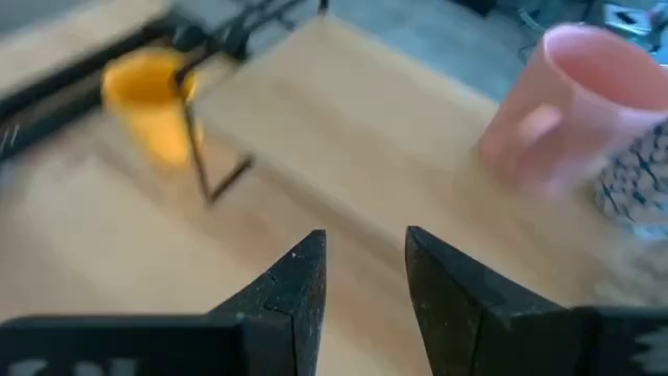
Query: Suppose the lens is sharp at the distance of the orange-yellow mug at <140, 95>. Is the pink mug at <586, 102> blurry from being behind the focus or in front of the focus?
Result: In front of the focus.
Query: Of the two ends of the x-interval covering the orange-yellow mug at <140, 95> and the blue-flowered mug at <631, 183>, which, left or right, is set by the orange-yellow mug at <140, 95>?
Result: Left.
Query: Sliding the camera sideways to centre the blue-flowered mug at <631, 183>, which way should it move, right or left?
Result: Right.
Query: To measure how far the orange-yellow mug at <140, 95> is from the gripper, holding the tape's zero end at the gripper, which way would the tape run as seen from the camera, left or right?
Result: Left.
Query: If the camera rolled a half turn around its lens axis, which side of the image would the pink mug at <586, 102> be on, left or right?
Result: Left.
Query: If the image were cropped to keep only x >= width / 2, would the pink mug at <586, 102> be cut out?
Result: No.
